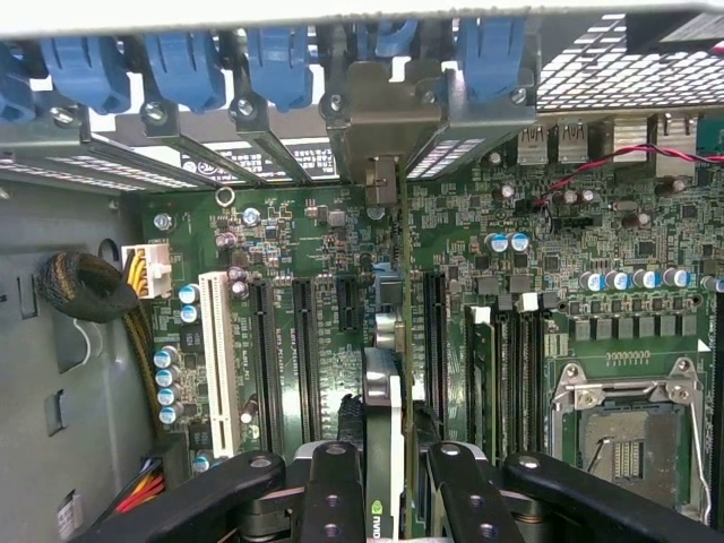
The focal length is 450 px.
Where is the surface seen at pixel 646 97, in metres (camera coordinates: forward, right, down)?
(0.158, 0.102, -0.064)

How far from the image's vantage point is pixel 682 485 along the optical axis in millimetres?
222

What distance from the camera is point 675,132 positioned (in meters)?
0.179

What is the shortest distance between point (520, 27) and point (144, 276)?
165 millimetres

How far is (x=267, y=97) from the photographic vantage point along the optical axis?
90 mm

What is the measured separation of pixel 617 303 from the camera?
214 millimetres

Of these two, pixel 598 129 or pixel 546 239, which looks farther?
pixel 546 239

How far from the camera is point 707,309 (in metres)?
0.215

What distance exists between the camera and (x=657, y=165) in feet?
0.591

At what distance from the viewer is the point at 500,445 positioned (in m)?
0.218

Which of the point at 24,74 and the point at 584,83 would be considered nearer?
the point at 24,74

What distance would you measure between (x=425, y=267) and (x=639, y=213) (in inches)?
4.04

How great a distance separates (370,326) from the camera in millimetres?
214

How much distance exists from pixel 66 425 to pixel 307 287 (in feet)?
0.356

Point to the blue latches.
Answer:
(186, 67)

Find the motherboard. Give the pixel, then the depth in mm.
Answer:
[542, 260], 212 mm

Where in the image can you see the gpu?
(382,395)

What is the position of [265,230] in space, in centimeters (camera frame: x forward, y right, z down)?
(20.9, -4.5, -2.2)

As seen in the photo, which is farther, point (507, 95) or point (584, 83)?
point (584, 83)
